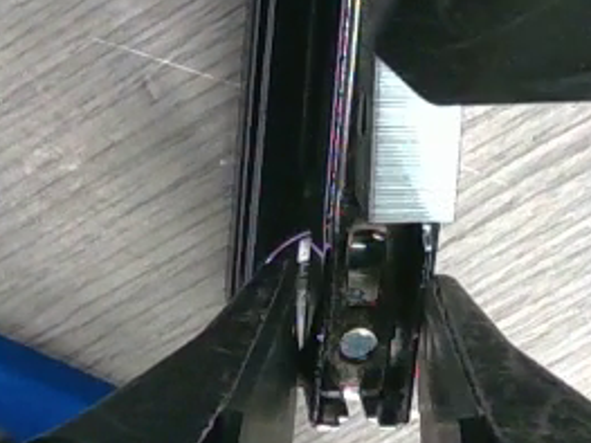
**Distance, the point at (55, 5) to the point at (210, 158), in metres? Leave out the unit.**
0.035

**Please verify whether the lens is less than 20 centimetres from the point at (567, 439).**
yes

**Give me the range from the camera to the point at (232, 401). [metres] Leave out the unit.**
0.089

